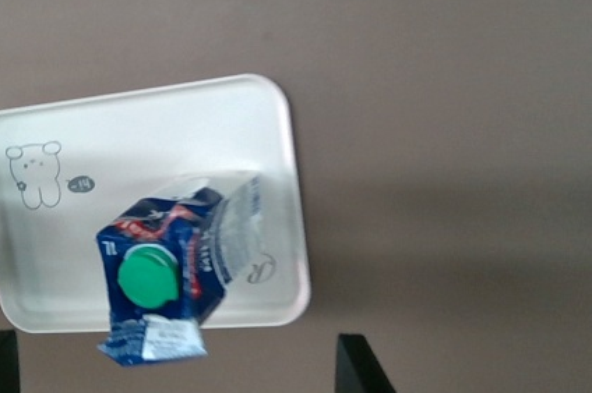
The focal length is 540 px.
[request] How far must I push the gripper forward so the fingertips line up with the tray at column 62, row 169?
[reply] The tray at column 62, row 169 is 35.6 centimeters ahead.
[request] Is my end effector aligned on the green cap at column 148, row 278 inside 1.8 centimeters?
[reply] No
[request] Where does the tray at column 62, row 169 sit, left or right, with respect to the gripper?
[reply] Looks like left.
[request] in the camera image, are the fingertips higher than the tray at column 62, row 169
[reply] No.
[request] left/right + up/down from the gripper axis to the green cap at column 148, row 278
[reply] Go 2.6 centimeters left and 2.4 centimeters down.
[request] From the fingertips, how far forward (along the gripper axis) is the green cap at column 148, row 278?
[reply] About 12.6 centimeters.
